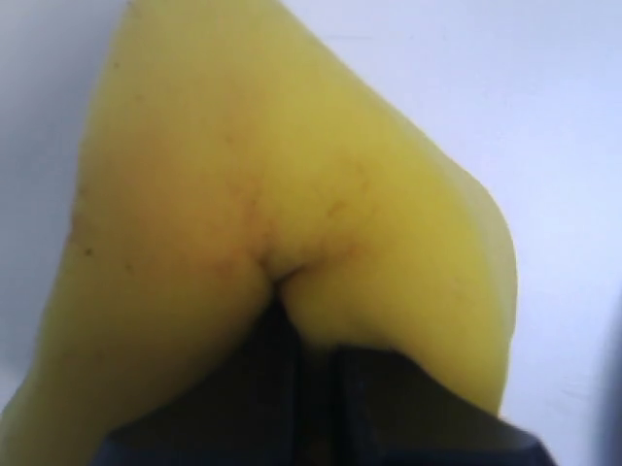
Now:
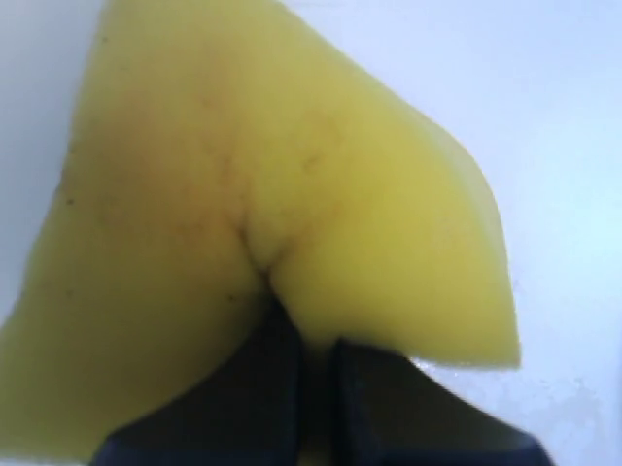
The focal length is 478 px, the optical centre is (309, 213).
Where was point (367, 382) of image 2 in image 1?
on the gripper
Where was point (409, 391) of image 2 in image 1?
on the gripper
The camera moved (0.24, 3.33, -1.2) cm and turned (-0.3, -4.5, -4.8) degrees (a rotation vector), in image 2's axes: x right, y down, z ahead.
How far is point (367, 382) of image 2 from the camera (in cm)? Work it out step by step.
Match in image 1: it moves with the camera, so can't triangulate
Estimated depth ≈ 7.8 cm
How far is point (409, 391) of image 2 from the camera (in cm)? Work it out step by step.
Match in image 1: it moves with the camera, so can't triangulate
Estimated depth ≈ 7.5 cm
